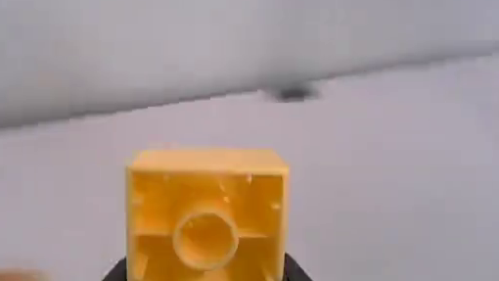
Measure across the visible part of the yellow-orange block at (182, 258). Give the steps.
Real size ≈ 3.1 cm
Edges: (127, 258), (283, 258)
Apparent size = 283 - 127 = 156 px
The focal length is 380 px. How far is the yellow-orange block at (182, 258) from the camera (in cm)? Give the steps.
Distance = focal length × real size / apparent size = 380 × 3.1 / 156 = 7.6 cm
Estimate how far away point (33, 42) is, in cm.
38.2
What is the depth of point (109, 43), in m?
0.416
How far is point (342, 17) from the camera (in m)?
0.521
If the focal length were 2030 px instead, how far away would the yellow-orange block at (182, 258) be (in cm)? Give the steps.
Distance = focal length × real size / apparent size = 2030 × 3.1 / 156 = 40.3 cm
